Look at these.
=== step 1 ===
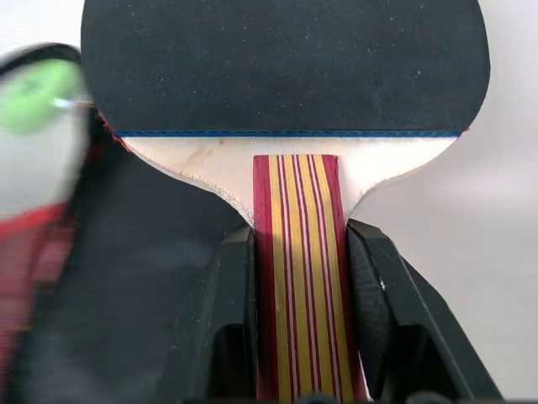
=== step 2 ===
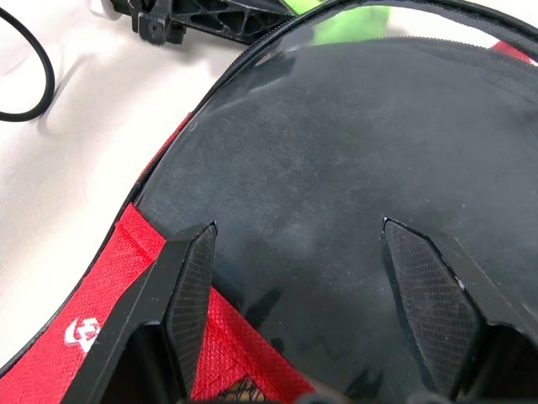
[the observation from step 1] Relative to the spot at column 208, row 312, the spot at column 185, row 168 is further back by 4.3 centimeters.
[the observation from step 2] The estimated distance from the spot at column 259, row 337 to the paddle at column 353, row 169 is 7.1 centimeters.
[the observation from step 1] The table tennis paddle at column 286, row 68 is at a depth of 11.1 centimeters.
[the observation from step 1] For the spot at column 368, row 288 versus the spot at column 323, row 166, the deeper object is the spot at column 323, row 166.
